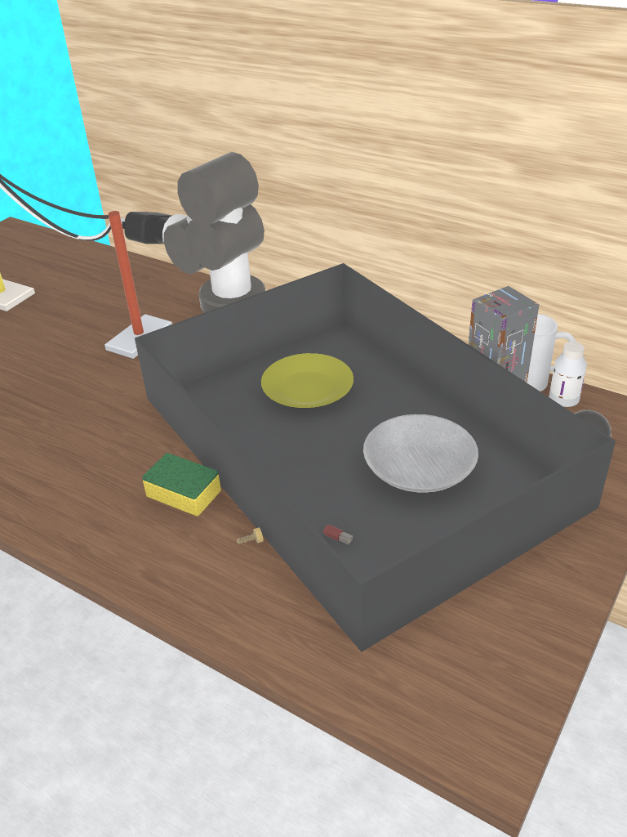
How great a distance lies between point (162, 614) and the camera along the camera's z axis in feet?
3.223

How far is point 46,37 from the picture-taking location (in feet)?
10.224

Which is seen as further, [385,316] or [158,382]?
[385,316]

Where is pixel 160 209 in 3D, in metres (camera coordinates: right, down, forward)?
(-0.393, -0.536, 2.057)

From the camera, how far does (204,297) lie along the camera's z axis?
1511 mm

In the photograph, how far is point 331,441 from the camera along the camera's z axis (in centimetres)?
121.8

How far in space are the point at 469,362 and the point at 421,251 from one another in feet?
1.836

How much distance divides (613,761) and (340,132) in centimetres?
145.4

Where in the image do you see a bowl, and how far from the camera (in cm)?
(420, 453), 118.4 cm

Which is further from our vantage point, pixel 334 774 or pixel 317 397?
pixel 334 774

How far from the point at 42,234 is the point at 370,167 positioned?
30.06 inches

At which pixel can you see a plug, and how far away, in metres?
[337, 534], 1.053 metres

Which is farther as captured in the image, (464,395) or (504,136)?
(504,136)

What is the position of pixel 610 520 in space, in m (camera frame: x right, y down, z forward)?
(0.398, 0.136, 1.074)

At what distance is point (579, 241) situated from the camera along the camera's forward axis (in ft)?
4.911

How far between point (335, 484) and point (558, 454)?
12.36 inches

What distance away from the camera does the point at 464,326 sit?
174.5cm

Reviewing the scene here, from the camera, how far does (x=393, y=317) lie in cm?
133.8

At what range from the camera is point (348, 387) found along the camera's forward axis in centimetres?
129.6
